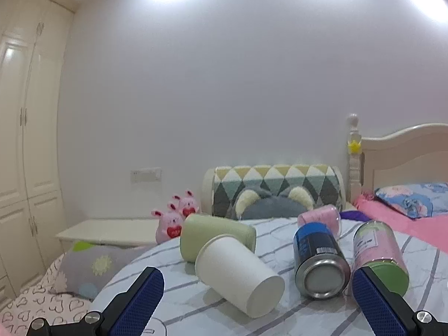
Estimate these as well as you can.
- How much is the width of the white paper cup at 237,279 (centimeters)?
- 5.6 centimeters
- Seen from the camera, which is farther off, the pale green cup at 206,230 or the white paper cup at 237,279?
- the pale green cup
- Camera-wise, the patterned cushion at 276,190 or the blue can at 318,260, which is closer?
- the blue can
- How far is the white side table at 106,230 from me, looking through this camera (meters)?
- 1.220 meters
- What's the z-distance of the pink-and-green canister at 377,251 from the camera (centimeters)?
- 21.7 centimeters
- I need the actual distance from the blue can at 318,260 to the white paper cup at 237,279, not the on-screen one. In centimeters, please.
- 9.0 centimeters
